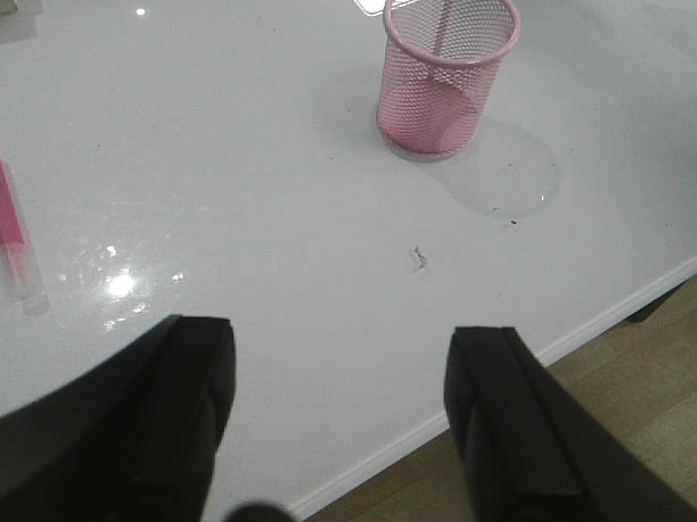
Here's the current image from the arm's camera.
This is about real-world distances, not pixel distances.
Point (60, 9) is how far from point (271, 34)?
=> Approximately 19.5 centimetres
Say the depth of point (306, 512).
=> Approximately 31.4 centimetres
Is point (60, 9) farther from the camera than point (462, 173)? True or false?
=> True
